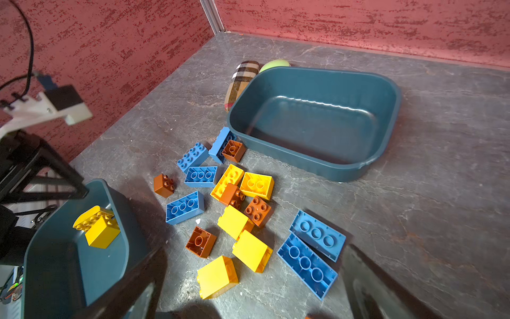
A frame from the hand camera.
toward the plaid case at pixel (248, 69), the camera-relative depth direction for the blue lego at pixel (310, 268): farther
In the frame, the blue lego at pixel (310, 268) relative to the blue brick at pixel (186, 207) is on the right.
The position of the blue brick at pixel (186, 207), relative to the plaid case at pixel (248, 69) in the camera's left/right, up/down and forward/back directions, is 4.1 in to the left, 11.1 in down and 5.1 in back.
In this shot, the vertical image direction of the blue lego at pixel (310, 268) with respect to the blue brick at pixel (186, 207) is down.
